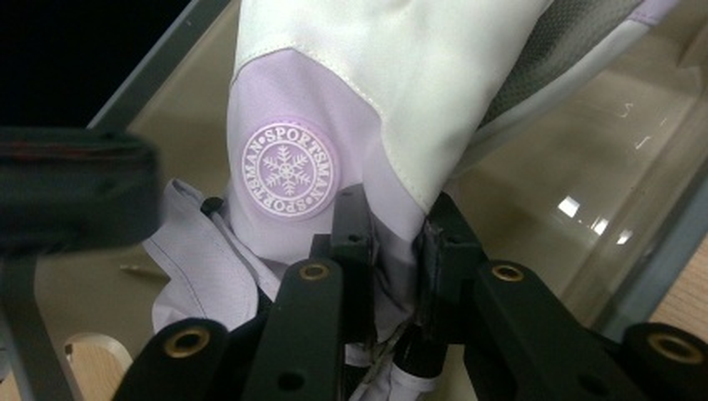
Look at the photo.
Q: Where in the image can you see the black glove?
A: I can't find the black glove in this picture.
